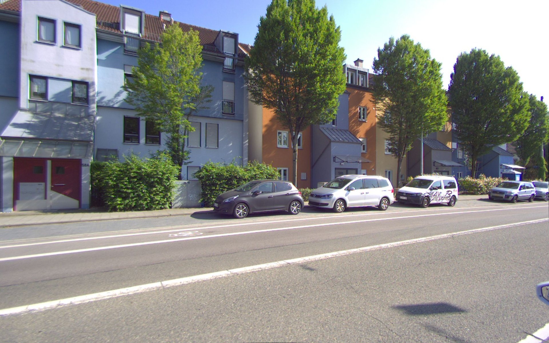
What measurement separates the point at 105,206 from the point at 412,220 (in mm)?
12345

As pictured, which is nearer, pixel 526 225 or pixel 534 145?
pixel 526 225

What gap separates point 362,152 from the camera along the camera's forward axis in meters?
25.1

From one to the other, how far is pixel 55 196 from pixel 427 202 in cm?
1988

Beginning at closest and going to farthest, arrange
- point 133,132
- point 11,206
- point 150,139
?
1. point 11,206
2. point 133,132
3. point 150,139

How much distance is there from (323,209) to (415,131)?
48.1ft

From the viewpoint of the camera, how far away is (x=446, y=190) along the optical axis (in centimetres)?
1744

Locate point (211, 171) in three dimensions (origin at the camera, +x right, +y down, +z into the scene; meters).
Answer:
(-3.18, -0.08, 13.74)

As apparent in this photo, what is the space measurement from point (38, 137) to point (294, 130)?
1289cm

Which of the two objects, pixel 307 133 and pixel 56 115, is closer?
pixel 56 115

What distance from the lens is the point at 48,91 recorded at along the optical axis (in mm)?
13535

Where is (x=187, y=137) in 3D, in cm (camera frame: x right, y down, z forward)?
(-552, -213, 1751)

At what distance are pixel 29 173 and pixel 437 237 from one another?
15.2 m

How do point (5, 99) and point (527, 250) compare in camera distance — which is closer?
point (527, 250)

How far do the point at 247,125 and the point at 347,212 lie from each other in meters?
12.6

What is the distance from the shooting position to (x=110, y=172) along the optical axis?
11.8 meters

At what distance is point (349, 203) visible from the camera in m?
13.7

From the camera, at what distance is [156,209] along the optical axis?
1243 cm

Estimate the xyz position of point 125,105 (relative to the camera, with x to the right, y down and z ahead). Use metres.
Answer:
(-8.40, -3.65, 15.67)

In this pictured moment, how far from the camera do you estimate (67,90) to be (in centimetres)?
1393

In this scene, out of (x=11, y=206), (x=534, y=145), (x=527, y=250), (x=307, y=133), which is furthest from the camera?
(x=534, y=145)

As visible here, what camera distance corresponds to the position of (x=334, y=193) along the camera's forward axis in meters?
13.2

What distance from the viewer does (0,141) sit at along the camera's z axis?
1120 cm
